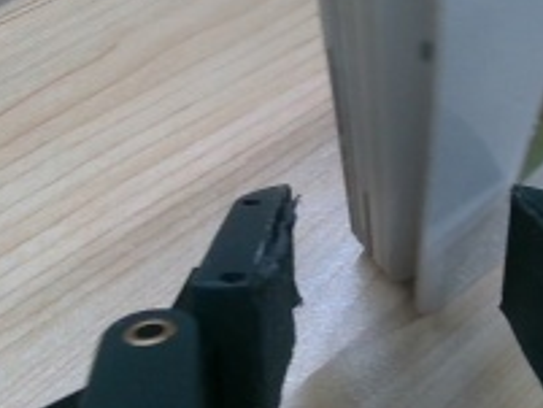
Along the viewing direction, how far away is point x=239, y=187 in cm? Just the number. 15.3
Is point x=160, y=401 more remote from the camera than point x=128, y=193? No
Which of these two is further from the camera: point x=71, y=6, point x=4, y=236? point x=71, y=6
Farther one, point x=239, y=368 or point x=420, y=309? point x=420, y=309
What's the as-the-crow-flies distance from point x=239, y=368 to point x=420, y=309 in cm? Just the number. 5.9
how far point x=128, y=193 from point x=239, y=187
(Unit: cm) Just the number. 2.9
